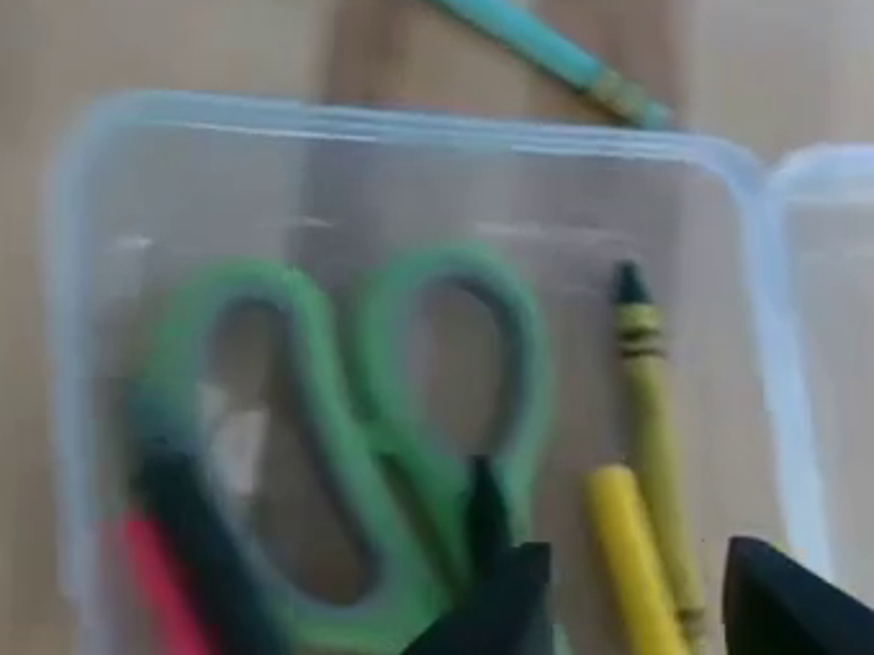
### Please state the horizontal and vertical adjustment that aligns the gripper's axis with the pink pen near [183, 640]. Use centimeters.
7.2 cm left / 2.4 cm down

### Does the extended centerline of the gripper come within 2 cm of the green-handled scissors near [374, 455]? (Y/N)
N

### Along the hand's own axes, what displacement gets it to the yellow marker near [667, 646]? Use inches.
0.4 in right / 1.5 in down / 1.6 in forward

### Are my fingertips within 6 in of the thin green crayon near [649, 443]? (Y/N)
Y

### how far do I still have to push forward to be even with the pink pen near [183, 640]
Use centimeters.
1.9 cm

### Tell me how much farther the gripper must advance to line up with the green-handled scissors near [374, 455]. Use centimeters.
4.6 cm

